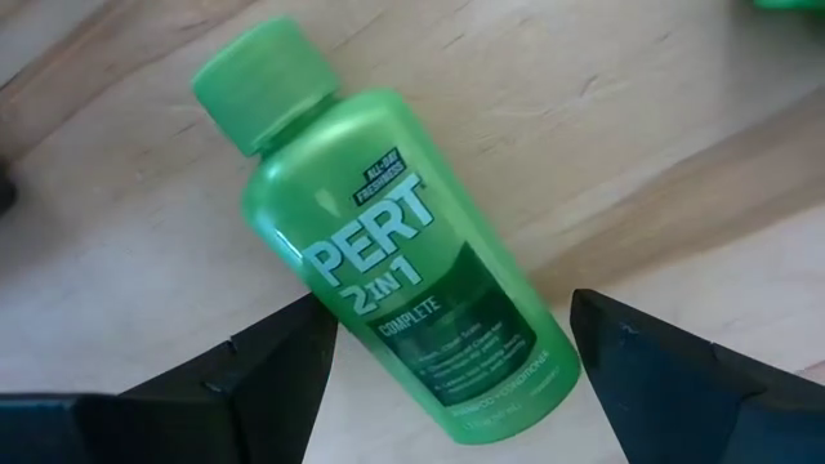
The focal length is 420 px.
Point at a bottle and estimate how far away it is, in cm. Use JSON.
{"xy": [359, 208], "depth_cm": 7.1}
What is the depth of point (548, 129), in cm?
9.2
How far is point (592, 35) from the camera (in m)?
0.085
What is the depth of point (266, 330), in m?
0.076
